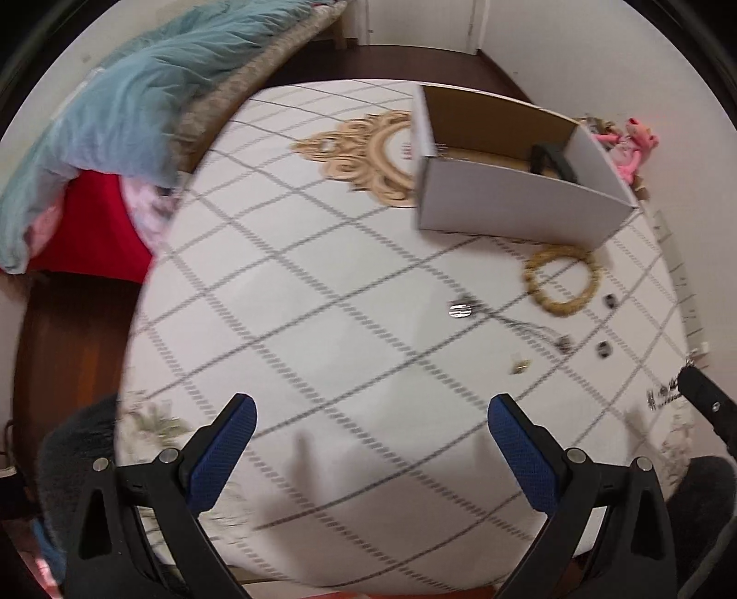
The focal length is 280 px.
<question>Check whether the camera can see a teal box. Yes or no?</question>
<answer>No.</answer>
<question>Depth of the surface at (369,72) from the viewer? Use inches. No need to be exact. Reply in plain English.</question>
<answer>The surface at (369,72) sits about 48 in away.</answer>
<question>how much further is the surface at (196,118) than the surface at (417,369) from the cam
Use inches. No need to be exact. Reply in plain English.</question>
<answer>The surface at (196,118) is 7 in farther back.</answer>
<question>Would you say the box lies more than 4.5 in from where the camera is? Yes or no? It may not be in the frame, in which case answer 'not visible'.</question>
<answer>Yes.</answer>
